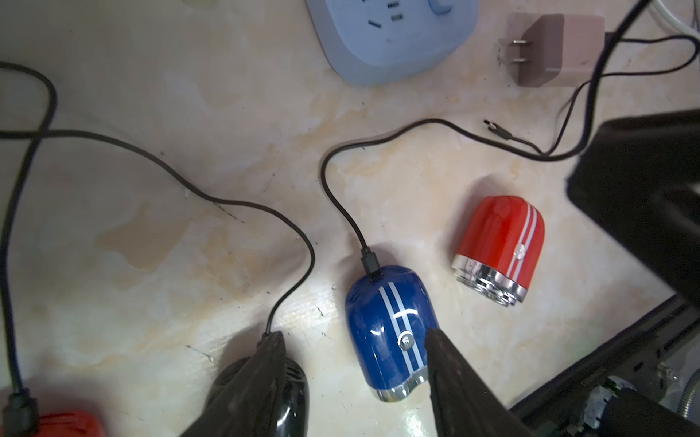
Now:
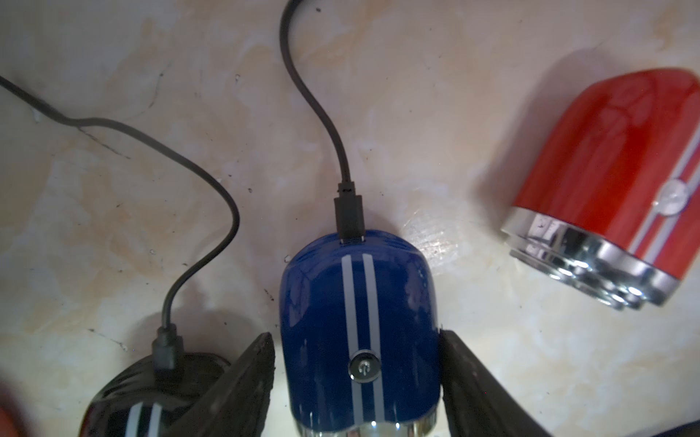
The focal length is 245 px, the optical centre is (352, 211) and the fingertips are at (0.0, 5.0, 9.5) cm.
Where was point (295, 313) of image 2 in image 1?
[358, 317]
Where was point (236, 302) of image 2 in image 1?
[298, 318]
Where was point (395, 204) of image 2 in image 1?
[398, 252]
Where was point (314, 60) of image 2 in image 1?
[359, 173]
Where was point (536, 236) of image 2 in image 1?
[469, 270]
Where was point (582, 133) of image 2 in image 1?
[485, 219]
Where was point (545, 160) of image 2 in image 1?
[471, 231]
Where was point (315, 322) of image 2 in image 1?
[374, 321]
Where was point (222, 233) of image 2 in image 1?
[297, 270]
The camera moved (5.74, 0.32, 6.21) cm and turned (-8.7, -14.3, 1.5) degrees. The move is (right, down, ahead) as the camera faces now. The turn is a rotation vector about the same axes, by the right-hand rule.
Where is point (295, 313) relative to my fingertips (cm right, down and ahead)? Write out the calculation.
In image 1: (358, 317)
Lens distortion: small
Without the rotation = (358, 317) rotated by (8.7, 14.3, -1.5) degrees = (421, 277)
Disparity in x = 421 - 295 = 126 px
Pixels from centre = 421 - 352 = 69 px
Depth = (focal length * move right - pixels from centre * move ahead) / disparity = (245 * 5.74 - 69 * 6.21) / 126 = (1406.3 - 428.49) / 126 = 977.81 / 126 = 7.8 cm
Right of the camera = (x - centre x) * depth / focal length = (295 - 352) * 7.8 / 245 = -1.8 cm
Down from the camera = (y - centre y) * depth / focal length = (313 - 211) * 7.8 / 245 = 3.2 cm
Offset = (right, down, depth) - fingertips = (-1.8, 3.2, 7.8) - (0.0, 5.0, 9.5) = (-1.8, -1.8, -1.7) cm
Is that point where the fingertips would close? no
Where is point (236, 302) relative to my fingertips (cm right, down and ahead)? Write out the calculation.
In image 1: (298, 318)
Lens distortion: small
Without the rotation = (298, 318) rotated by (8.7, 14.3, -1.5) degrees = (363, 275)
Disparity in x = 363 - 236 = 127 px
Pixels from centre = 363 - 352 = 11 px
Depth = (focal length * move right - pixels from centre * move ahead) / disparity = (245 * 5.74 - 11 * 6.21) / 127 = (1406.3 - 68.31) / 127 = 1337.99 / 127 = 10.5 cm
Right of the camera ≈ -5.0 cm
Down from the camera ≈ 3.7 cm
Offset = (right, down, depth) - fingertips = (-5.0, 3.7, 10.5) - (0.0, 5.0, 9.5) = (-5.0, -1.3, 1.0) cm
Is that point where the fingertips would close? no
